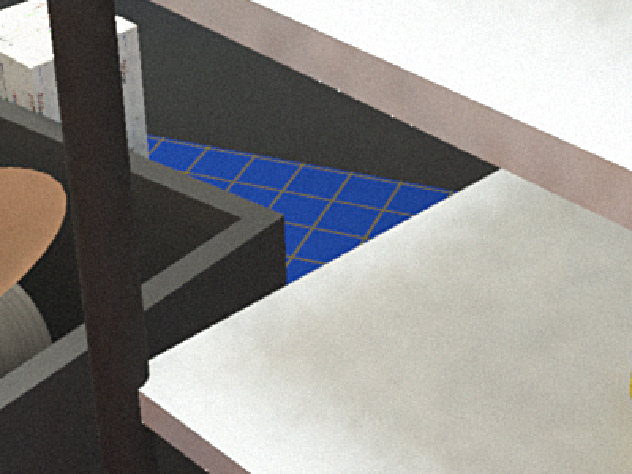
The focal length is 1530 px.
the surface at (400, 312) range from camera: 58.4 centimetres
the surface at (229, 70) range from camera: 116.2 centimetres
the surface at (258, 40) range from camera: 41.3 centimetres
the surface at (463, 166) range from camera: 113.0 centimetres
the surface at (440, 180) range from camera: 114.4 centimetres
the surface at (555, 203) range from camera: 64.8 centimetres
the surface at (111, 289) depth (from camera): 52.1 centimetres
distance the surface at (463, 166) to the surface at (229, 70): 19.2 centimetres
